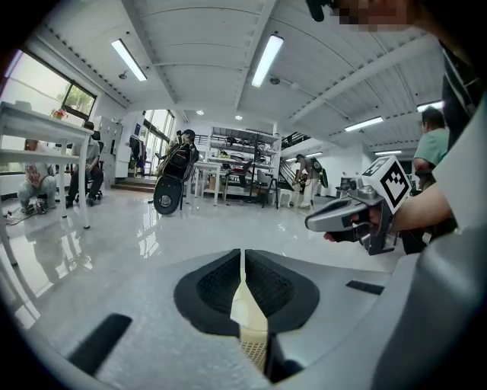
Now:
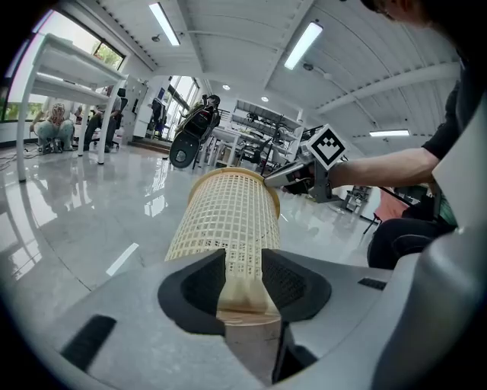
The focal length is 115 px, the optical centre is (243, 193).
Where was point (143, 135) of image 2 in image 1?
[125, 175]
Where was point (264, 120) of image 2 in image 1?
[242, 142]
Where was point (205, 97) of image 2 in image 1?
[179, 133]
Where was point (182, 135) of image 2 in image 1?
[163, 180]
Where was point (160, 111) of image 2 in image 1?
[139, 148]
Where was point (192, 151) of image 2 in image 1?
[176, 194]
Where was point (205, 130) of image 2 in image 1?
[185, 169]
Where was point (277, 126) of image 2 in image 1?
[255, 144]
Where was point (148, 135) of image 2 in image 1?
[131, 173]
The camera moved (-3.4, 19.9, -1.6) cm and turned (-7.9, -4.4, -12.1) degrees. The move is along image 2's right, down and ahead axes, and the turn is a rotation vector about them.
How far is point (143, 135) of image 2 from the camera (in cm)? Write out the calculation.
Match in image 1: (125, 175)
Lens distortion: too large to triangulate
Depth ~ 287.3 cm
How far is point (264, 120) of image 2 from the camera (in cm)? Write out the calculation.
Match in image 1: (242, 142)
Lens distortion: too large to triangulate
Depth ~ 270.2 cm
